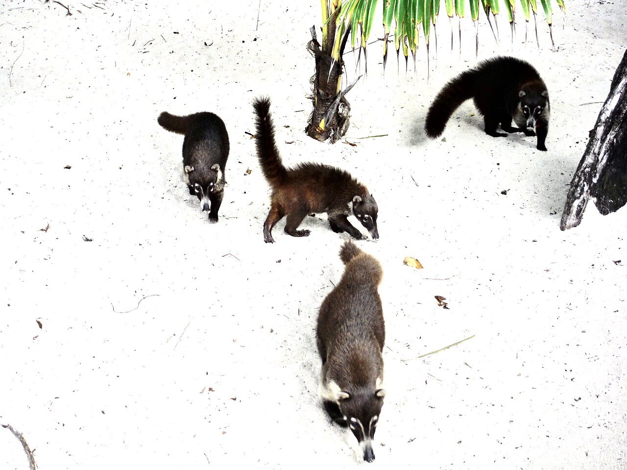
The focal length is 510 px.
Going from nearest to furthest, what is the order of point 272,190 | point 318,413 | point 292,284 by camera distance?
point 318,413
point 292,284
point 272,190

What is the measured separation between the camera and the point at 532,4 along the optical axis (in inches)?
143

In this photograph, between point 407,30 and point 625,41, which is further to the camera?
point 625,41

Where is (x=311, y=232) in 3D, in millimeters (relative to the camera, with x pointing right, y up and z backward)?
(-17, 27, -5215)

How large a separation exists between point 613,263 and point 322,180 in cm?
274

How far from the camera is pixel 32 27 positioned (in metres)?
7.28

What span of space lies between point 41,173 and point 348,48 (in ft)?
14.2

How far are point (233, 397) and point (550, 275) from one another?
294 centimetres

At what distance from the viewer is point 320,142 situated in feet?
20.0

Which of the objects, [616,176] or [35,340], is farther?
[616,176]

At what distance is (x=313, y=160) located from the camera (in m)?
5.82

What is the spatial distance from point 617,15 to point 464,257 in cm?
644

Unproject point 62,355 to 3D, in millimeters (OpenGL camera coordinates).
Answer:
(-1800, -868, -3678)

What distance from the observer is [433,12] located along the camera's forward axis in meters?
3.65

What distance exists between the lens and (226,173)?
5680 millimetres

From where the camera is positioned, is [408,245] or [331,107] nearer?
[408,245]

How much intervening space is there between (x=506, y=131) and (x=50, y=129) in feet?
18.3

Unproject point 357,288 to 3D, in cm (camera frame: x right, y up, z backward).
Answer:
(33, -40, -381)

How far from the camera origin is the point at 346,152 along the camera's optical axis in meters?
6.02

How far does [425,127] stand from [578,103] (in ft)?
7.40

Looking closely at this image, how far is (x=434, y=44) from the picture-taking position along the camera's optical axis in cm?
751

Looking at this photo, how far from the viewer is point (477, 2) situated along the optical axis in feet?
11.6

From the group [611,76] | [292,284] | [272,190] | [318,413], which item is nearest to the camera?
[318,413]
